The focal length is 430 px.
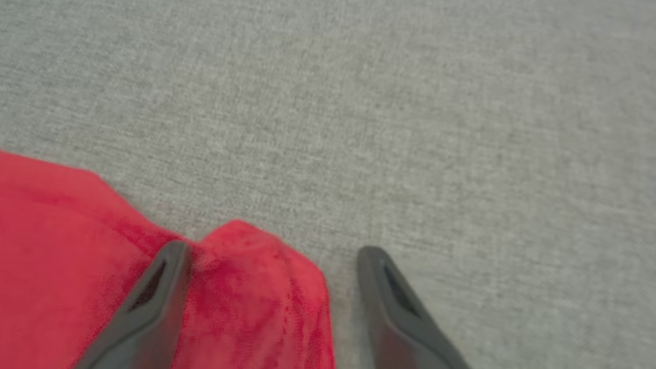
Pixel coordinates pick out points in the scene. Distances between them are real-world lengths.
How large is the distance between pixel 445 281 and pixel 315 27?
9.1 centimetres

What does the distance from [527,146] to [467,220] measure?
0.111 feet

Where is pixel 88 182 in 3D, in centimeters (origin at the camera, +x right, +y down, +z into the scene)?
(-6.2, -0.1, 10.4)

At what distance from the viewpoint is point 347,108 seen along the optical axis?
5.09 inches

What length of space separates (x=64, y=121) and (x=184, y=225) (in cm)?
4.8

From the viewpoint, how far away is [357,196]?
4.48 inches

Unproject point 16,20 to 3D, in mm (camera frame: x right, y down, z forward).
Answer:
(-100, -53, 131)

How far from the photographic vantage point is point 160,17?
139mm

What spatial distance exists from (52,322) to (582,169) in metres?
0.145

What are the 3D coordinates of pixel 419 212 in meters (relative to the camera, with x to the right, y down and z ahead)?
(0.024, 0.007, 0.114)

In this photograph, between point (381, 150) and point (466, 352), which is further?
point (381, 150)

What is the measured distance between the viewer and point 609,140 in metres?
0.139

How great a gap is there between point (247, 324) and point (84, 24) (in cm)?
11.1

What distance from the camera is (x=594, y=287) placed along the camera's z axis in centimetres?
11.1

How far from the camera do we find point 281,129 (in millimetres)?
122

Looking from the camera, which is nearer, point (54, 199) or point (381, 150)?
point (54, 199)

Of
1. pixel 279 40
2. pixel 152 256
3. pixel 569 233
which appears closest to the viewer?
pixel 152 256

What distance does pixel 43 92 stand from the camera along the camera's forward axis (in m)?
0.117

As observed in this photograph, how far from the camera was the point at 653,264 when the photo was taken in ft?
0.387

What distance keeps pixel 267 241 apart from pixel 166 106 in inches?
2.03

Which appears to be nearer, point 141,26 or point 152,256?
point 152,256

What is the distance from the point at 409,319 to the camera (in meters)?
0.081

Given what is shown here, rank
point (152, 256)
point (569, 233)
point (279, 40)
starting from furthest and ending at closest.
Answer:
point (279, 40) → point (569, 233) → point (152, 256)
